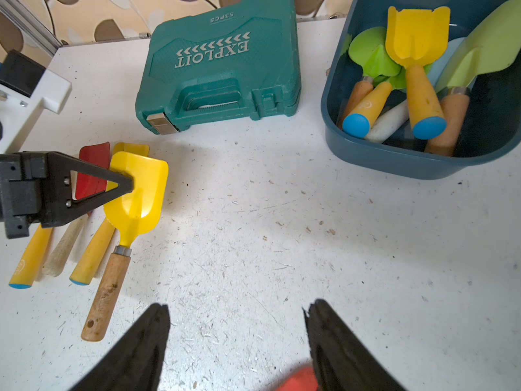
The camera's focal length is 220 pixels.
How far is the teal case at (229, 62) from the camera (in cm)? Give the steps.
True size ≈ 23.6 cm
Opposite edges: (143, 74), (298, 53)
Size in pixels = √((298 - 143)² + (74 - 53)²) = 156 px
Distance from the camera = focal length × true size / size in pixels = 220 × 23.6 / 156 = 33.3 cm
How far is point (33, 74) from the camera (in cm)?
20.1
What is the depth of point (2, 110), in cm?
19.3
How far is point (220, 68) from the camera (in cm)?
30.6
